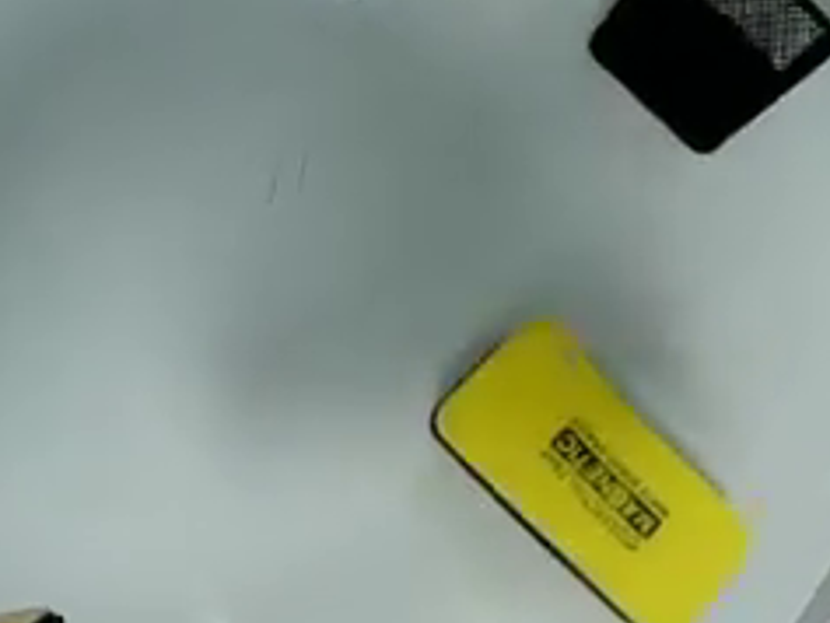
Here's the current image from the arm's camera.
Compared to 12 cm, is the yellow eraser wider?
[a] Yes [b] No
b

